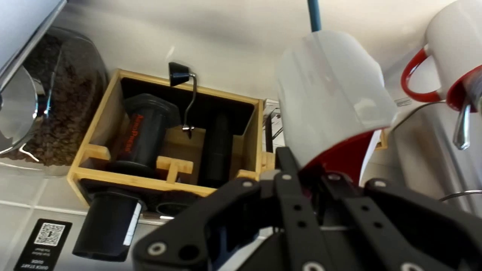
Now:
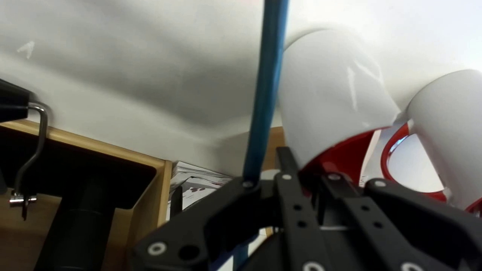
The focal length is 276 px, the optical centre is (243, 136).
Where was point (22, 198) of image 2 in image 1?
[188, 127]
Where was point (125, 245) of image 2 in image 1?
[242, 155]
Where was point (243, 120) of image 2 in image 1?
hidden
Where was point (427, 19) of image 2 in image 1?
out of view
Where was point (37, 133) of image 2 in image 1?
[192, 89]
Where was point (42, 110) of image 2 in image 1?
[194, 75]
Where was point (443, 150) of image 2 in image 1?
[442, 63]
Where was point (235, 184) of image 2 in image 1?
on the gripper
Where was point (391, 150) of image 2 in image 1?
[411, 72]
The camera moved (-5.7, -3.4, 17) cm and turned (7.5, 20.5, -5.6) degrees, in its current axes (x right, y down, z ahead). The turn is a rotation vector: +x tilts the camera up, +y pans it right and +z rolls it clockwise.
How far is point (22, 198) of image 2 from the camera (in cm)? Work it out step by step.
Match in image 1: (188, 127)
Lens distortion: small
Corrected for the turn = (188, 127) rotated by (-7.5, -20.5, 5.6) degrees = (71, 153)
Disparity in x = 71 − 22 = 49 px
Pixels from centre = 71 − 243 = -172 px
Depth = (focal length × move right − pixels from centre × move ahead) ÷ disparity = (276 × (-5.7) − (-172) × 17) ÷ 49 = (-1573.2 − (-2924)) ÷ 49 = 1350.8 ÷ 49 = 27.6 cm
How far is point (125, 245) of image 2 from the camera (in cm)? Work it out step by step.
Match in image 1: (242, 155)
Lens distortion: small
Corrected for the turn = (242, 155) rotated by (-7.5, -20.5, 5.6) degrees = (134, 190)
Disparity in y = 190 − 245 = -55 px
Pixels from centre = 190 − 136 = 54 px
Depth = (focal length × move down − pixels from centre × move ahead) ÷ disparity = (276 × (-3.4) − 54 × 17) ÷ (-55) = (-938.4 − 918) ÷ (-55) = -1856.4 ÷ (-55) = 33.8 cm
